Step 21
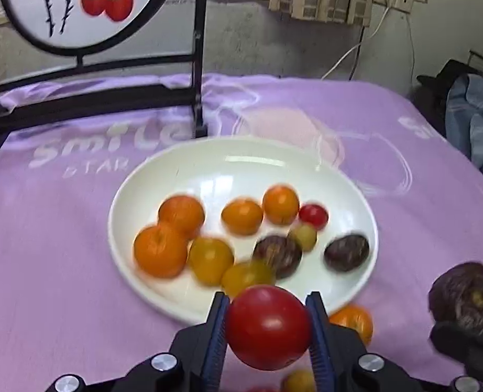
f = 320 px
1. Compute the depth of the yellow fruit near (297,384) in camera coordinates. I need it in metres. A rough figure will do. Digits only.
0.19
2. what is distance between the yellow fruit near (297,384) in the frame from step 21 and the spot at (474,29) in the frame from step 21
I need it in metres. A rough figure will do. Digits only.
1.61
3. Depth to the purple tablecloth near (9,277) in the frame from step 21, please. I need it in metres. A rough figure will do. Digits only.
0.25
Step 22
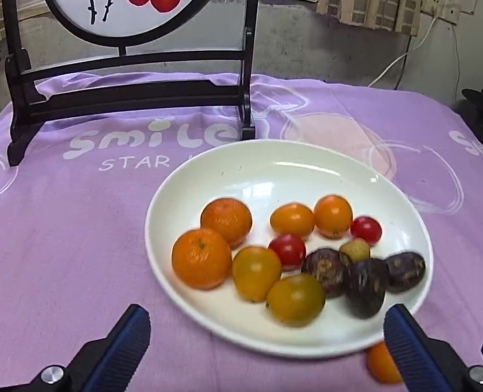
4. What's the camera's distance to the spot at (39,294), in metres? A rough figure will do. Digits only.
0.23
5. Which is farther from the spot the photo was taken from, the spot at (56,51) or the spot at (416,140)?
spot at (56,51)
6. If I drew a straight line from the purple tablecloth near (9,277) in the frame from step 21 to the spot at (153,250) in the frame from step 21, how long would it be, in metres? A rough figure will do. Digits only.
0.16
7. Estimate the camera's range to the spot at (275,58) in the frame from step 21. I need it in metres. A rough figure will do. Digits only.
1.09
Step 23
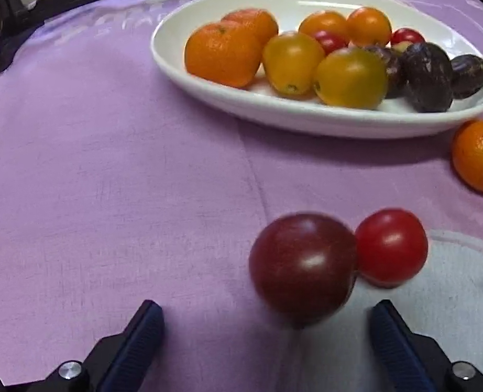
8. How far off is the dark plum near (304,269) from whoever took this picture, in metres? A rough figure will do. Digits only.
0.10
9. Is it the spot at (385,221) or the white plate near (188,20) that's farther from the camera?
white plate near (188,20)
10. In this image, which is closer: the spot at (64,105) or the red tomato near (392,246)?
red tomato near (392,246)
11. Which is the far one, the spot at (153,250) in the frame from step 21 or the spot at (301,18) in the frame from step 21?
spot at (301,18) in the frame from step 21
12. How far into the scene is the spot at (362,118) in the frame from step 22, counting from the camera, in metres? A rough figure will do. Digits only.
0.48
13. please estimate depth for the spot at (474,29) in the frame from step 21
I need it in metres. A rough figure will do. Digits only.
1.04
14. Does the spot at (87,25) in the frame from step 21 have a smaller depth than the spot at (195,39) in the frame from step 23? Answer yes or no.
no
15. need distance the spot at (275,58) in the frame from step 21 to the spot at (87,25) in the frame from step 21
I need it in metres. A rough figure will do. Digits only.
0.85
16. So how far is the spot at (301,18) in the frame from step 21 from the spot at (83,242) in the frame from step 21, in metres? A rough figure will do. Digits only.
0.81
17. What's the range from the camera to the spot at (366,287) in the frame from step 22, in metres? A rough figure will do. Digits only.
0.21
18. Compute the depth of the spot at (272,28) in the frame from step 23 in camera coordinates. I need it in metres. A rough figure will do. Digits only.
0.20
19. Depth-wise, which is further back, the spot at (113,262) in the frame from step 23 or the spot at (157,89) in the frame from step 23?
spot at (157,89) in the frame from step 23
